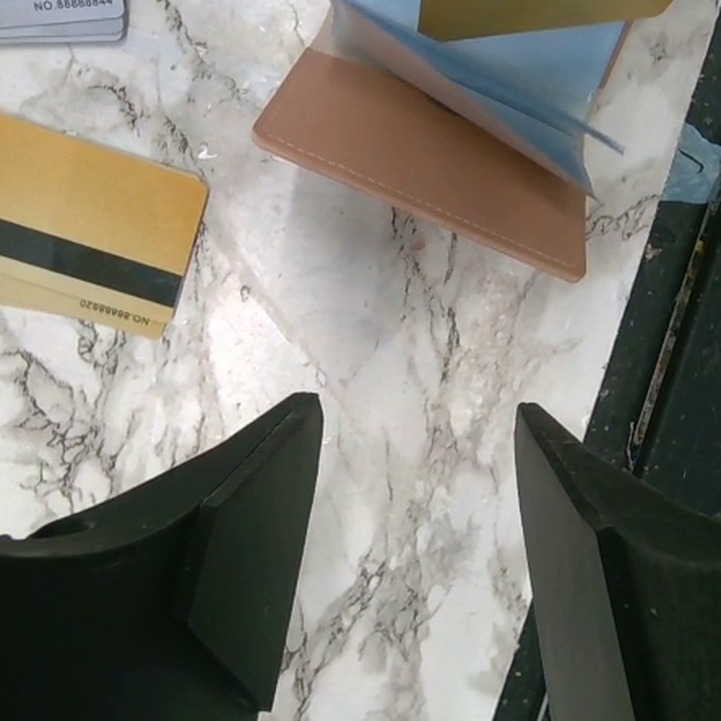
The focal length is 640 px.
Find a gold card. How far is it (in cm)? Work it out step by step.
Position in the image: (62, 213)
Opposite edges: (37, 284), (82, 140)
Span in the image = sqrt((82 - 37)^2 + (284 - 140)^2) = 151 px
Real span: about 5.4 cm
Distance = focal length * real span / span in the image = 640 * 5.4 / 151 = 22.9 cm
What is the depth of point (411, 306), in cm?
25.2
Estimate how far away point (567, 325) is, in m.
0.26
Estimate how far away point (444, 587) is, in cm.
28.0
